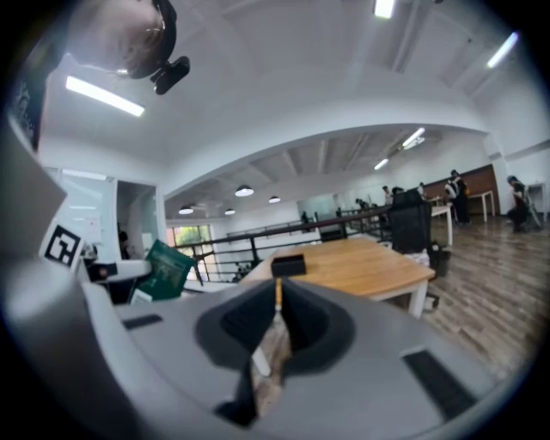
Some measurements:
[request] What's the range from the camera to the packet at (167, 268) (m)?
[reply] Looks like 0.18 m.
[request] Tell me the distance from the viewpoint to the table at (369, 263). I need it in m.
[reply] It's roughly 0.62 m from the lens.
[request] Could you estimate how much farther pixel (241, 220) is from the camera than the container at (287, 265) (m)?
[reply] By about 6.89 m.
[request] Estimate the camera's range to pixel (252, 111). I need it in m.
[reply] Somewhere near 1.83 m.
[request] How much distance lies between pixel (328, 198) and the table at (369, 263), point to point (m)?
[reply] That's roughly 6.33 m.
[request] What's the z-distance of pixel (328, 198) from the camera (m)?
[reply] 6.48 m or so.
[request] For this photo, is pixel (181, 284) or pixel (188, 112) closer to the camera?
[reply] That would be pixel (181, 284).
